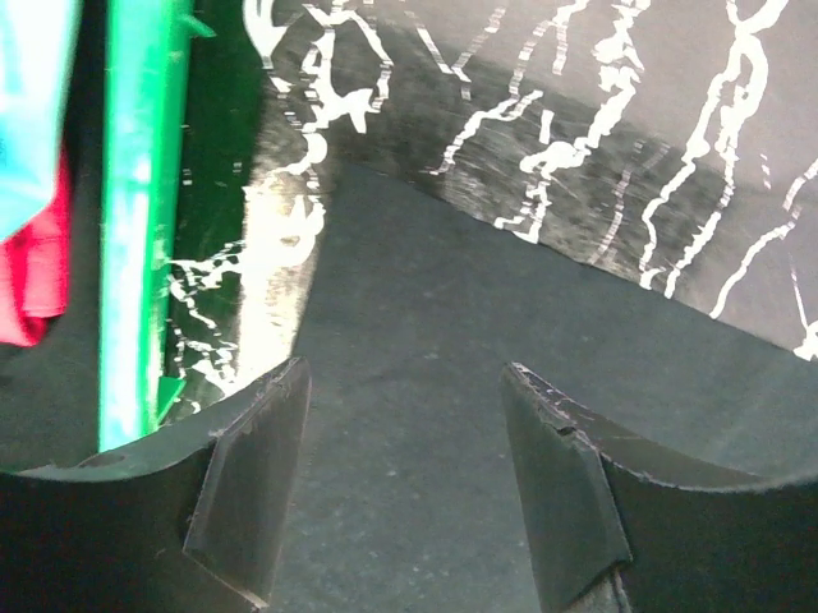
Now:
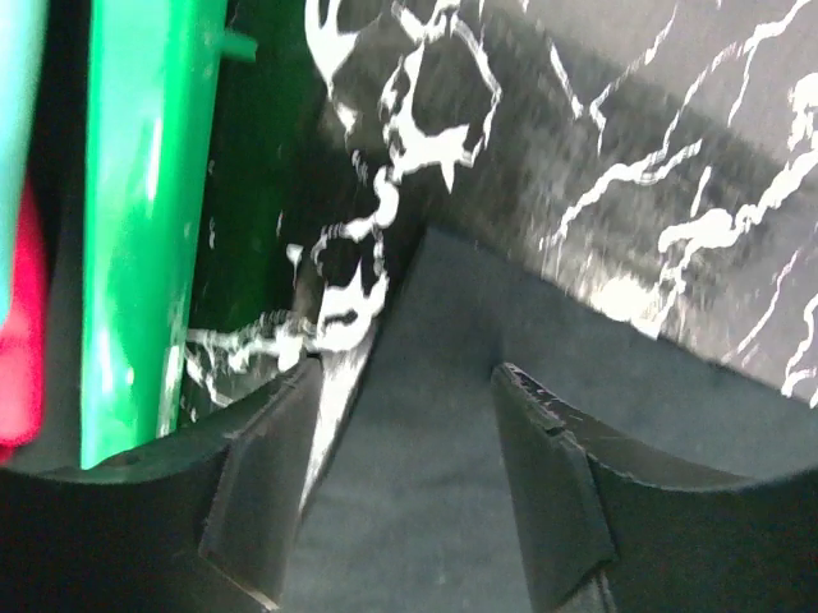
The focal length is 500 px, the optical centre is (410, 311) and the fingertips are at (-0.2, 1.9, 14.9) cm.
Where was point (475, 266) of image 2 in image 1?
[386, 192]
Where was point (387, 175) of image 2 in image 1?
[314, 126]
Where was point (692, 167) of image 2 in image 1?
[536, 109]
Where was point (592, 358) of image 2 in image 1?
[486, 261]
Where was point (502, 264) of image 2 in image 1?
[407, 189]
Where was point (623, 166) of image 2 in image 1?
[483, 112]
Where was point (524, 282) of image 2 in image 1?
[424, 201]
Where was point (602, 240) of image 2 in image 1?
[479, 166]
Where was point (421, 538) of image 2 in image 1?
[370, 433]
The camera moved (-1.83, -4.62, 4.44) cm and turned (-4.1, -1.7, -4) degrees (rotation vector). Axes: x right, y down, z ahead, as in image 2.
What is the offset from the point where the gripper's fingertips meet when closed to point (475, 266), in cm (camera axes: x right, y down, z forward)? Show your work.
In image 1: (386, 192)
Lens distortion: small
Without the rotation = (386, 192) rotated by (4.1, 1.7, 4) degrees = (410, 153)
Parallax in y = 153 − 266 = -113 px
Pixels from centre = 153 − 311 = -158 px
Depth = (focal length × move down − pixels from centre × move ahead) / parallax = (500 × (-4.62) − (-158) × 4.44) / (-113) = (-2310 − (-701.52)) / (-113) = -1608.48 / (-113) = 14.2 cm
Right of the camera = (x − centre x) × depth / focal length = (475 − 410) × 14.2 / 500 = 1.8 cm
Down from the camera = (y − centre y) × depth / focal length = (266 − 311) × 14.2 / 500 = -1.3 cm
Offset = (right, down, depth) − fingertips = (1.8, -1.3, 14.2) − (-0.2, 1.9, 14.9) = (2.0, -3.2, -0.7) cm
Between the fingers? no
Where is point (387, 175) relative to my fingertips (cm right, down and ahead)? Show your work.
In image 1: (314, 126)
Lens distortion: small
Without the rotation = (314, 126) rotated by (4.1, 1.7, 4) degrees = (341, 79)
Parallax in y = 79 − 175 = -96 px
Pixels from centre = 79 − 311 = -232 px
Depth = (focal length × move down − pixels from centre × move ahead) / parallax = (500 × (-4.62) − (-232) × 4.44) / (-96) = (-2310 − (-1030.08)) / (-96) = -1279.92 / (-96) = 13.3 cm
Right of the camera = (x − centre x) × depth / focal length = (387 − 410) × 13.3 / 500 = -0.6 cm
Down from the camera = (y − centre y) × depth / focal length = (175 − 311) × 13.3 / 500 = -3.6 cm
Offset = (right, down, depth) − fingertips = (-0.6, -3.6, 13.3) − (-0.2, 1.9, 14.9) = (-0.4, -5.5, -1.6) cm
Between the fingers? no
